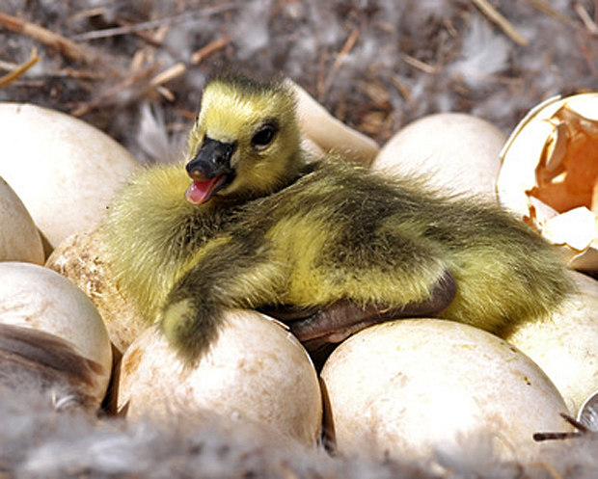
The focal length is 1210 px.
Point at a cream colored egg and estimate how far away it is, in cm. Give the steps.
Pixel: (435, 392)
Edge pixels: (323, 385), (562, 400)
Span in the image = √((562 − 323)² + (400 − 385)²) = 239 px
Real span ≈ 6.9 cm
Depth = focal length × real span ÷ span in the image = 1210 × 6.9 ÷ 239 = 34.9 cm
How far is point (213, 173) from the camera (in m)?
0.363
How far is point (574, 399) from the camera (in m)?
0.374
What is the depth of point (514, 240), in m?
0.392
